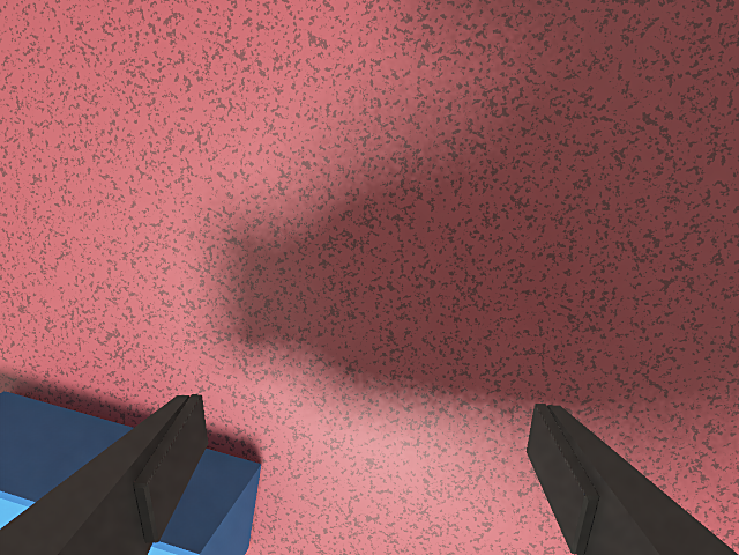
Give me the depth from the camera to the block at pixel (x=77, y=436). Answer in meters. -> 0.134
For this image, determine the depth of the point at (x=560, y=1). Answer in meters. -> 0.102
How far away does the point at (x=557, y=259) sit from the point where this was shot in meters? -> 0.113
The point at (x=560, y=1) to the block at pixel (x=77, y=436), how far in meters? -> 0.173
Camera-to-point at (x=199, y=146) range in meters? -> 0.123
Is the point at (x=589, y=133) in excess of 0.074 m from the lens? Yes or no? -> yes
